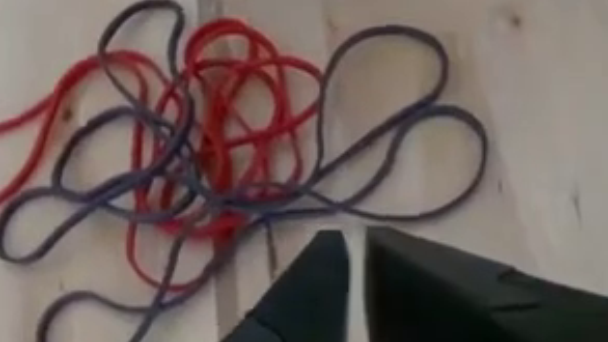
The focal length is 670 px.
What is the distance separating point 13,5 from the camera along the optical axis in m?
0.259

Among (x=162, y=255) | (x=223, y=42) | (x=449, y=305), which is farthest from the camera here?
(x=223, y=42)

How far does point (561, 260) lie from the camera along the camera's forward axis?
0.575 feet

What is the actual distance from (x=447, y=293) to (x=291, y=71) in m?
0.150

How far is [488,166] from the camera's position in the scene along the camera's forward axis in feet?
0.621

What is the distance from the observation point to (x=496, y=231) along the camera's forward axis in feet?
0.597

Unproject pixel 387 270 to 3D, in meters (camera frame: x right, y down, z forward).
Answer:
(0.011, 0.013, 0.088)

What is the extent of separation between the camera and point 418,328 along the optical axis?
0.072 metres

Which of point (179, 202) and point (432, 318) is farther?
point (179, 202)

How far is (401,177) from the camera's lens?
194 millimetres

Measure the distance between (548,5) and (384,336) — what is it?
15.8 cm

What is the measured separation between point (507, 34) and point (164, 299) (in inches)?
5.09

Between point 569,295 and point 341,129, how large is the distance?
0.440 feet

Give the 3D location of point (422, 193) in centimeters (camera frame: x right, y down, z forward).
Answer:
(3.3, 0.6, 19.1)

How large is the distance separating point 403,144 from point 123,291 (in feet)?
0.308

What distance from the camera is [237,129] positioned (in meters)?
0.211

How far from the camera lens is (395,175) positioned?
0.195 meters

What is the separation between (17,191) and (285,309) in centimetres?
17.4

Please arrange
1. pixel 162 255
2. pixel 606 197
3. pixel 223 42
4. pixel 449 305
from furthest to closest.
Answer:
pixel 223 42, pixel 162 255, pixel 606 197, pixel 449 305

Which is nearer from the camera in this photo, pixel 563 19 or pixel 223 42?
pixel 563 19

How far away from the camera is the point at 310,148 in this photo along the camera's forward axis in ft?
0.670

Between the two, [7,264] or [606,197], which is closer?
[606,197]

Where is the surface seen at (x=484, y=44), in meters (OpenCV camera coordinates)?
(0.055, -0.039, 0.204)
